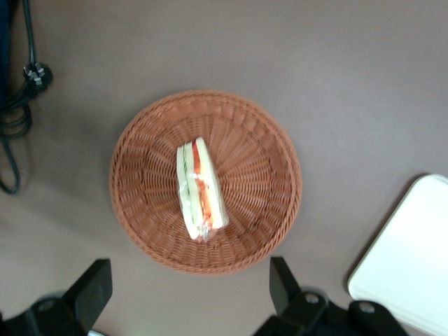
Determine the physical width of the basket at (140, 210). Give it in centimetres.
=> approximately 30.0 centimetres
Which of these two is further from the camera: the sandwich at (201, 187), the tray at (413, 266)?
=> the tray
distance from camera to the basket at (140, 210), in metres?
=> approximately 0.468 metres
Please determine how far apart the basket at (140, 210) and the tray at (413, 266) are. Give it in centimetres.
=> approximately 50.4 centimetres
